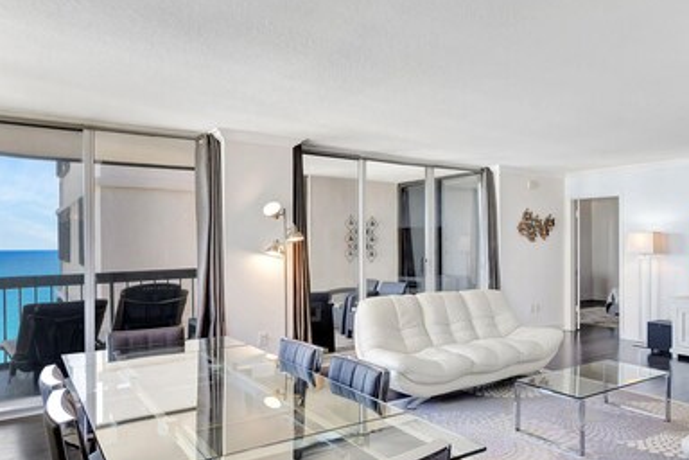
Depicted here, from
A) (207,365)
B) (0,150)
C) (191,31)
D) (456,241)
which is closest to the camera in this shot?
(191,31)

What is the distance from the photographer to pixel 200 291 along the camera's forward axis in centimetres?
496

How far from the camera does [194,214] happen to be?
5.22 metres

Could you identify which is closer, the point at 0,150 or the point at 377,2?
the point at 377,2

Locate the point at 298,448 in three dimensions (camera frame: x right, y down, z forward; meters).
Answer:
(-0.16, 0.82, 2.06)

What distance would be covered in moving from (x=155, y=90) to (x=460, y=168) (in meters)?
4.25

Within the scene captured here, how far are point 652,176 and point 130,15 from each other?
6196 mm

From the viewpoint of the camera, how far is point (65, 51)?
306 centimetres

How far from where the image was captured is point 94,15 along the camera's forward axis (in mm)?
2579

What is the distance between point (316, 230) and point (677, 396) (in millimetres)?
3840

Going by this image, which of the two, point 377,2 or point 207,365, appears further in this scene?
point 207,365

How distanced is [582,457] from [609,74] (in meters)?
2.34

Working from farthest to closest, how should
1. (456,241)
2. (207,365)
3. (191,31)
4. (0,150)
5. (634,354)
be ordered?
(456,241) > (634,354) > (0,150) > (207,365) > (191,31)

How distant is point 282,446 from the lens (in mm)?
2081

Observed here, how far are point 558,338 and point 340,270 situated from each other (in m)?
2.51

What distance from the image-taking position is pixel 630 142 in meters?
5.08

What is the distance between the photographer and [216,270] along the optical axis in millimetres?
5017

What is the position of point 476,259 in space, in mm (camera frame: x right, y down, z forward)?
(1803, 401, 7097)

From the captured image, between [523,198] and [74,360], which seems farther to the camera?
[523,198]

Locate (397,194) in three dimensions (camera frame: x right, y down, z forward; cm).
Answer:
(69, -44, 673)

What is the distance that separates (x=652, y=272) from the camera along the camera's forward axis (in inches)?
251

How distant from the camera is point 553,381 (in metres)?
3.67

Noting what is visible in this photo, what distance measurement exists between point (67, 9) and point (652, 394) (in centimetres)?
481
